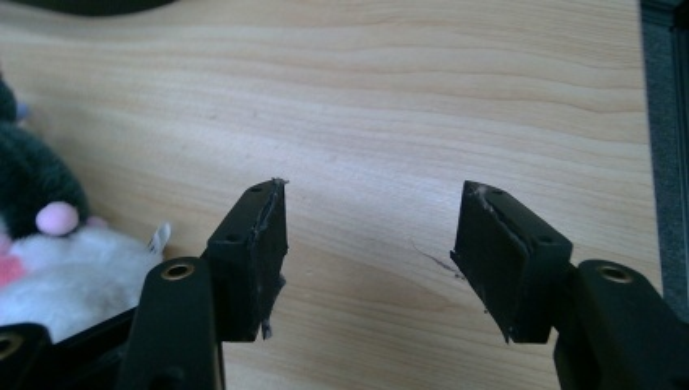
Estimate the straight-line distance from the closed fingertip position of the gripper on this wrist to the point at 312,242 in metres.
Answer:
0.043

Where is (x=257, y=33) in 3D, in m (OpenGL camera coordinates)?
(-0.045, 0.084, -0.183)

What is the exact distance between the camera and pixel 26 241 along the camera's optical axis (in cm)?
10.1

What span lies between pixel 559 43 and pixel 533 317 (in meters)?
0.172

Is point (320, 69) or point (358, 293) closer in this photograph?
point (358, 293)

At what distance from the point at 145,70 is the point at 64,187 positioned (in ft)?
0.267

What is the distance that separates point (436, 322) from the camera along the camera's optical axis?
138 millimetres

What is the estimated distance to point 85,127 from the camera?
0.162m

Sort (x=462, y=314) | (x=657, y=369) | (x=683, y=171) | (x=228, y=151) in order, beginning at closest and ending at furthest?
(x=657, y=369)
(x=462, y=314)
(x=228, y=151)
(x=683, y=171)

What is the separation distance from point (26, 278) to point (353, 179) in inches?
4.41

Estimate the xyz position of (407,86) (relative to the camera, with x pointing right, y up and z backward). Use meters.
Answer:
(0.031, 0.053, -0.175)

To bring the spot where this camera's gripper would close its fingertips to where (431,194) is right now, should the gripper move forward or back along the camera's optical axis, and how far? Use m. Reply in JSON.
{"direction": "forward", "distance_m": 0.043}

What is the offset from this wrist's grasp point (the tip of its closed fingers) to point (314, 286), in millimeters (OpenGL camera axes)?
(-21, -30, -29)

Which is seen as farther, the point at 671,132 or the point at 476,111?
the point at 671,132

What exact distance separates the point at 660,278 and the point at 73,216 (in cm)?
22.2

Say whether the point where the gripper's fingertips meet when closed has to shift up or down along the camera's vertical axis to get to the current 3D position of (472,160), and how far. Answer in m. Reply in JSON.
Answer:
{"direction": "up", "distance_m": 0.022}

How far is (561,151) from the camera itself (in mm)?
165

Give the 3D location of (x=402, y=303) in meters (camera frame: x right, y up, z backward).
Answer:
(0.023, -0.043, -0.140)

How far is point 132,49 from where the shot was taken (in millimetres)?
177

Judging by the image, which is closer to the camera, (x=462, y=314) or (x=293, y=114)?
(x=462, y=314)

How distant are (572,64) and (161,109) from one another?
0.208 meters

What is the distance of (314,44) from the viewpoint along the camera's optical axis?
182 millimetres

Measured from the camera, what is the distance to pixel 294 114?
6.59 inches

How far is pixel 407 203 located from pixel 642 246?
10.3 cm

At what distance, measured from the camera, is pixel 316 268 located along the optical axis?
0.471ft

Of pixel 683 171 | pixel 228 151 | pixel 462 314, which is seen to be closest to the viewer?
pixel 462 314

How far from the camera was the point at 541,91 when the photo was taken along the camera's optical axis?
176 millimetres
